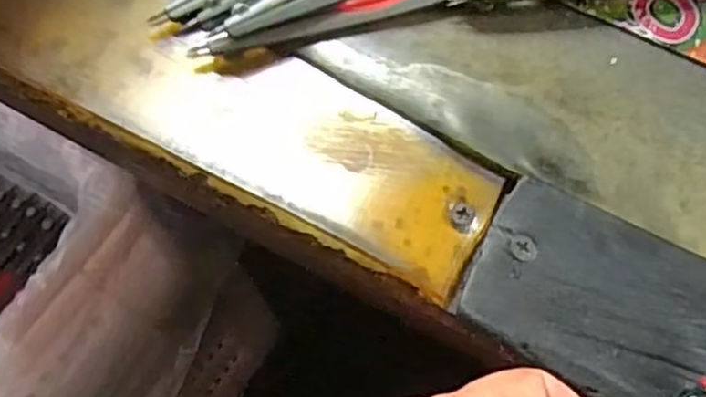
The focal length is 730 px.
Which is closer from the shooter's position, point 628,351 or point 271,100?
point 628,351

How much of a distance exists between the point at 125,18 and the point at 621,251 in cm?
17.9

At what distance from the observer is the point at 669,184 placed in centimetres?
22.4

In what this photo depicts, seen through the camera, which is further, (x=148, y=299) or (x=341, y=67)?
(x=148, y=299)

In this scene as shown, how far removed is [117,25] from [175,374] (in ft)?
0.794

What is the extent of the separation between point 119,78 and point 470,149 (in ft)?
0.389

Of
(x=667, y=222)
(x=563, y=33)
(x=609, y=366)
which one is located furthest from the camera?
(x=563, y=33)

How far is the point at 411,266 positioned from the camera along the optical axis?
0.702ft

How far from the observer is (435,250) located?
219 mm

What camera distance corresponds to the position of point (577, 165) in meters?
0.224

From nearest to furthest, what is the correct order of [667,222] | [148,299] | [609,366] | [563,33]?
[609,366] < [667,222] < [563,33] < [148,299]

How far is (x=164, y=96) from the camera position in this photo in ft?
0.796

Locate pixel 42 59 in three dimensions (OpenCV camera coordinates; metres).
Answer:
(-0.103, -0.046, 0.246)

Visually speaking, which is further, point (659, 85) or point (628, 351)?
point (659, 85)

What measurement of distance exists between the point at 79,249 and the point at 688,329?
0.871ft

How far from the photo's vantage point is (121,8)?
25.4 centimetres

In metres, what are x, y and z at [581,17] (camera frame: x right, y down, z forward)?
(0.080, -0.064, 0.248)

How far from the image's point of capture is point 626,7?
0.248m

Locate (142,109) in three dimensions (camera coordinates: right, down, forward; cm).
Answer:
(-6.8, -2.9, 24.0)

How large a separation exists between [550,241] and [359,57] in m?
0.087

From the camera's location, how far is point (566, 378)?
19.6 centimetres

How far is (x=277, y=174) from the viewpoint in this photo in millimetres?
224

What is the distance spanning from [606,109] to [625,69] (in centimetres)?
1.8
